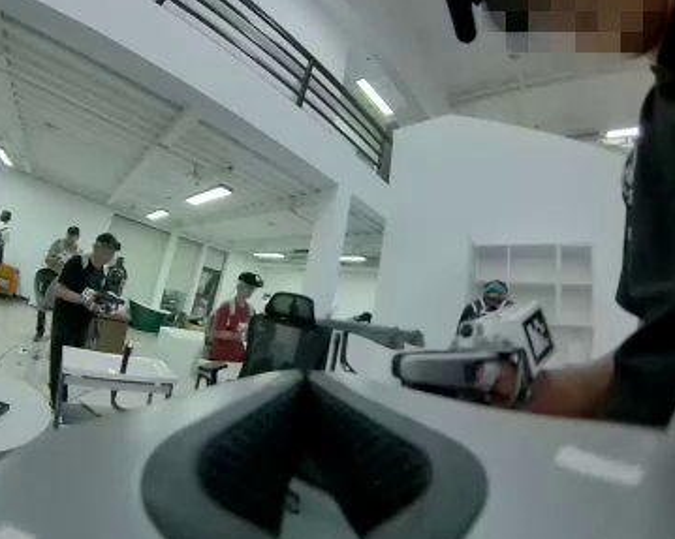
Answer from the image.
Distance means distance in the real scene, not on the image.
Distance (pixel column 499, row 55, pixel column 275, row 335) ... 18 feet
closer to viewer pixel column 538, row 235 vs pixel column 499, row 55 ... pixel column 538, row 235
depth at pixel column 542, row 179 ... 8 feet
camera-to-pixel column 217, row 38 distance ... 6 feet
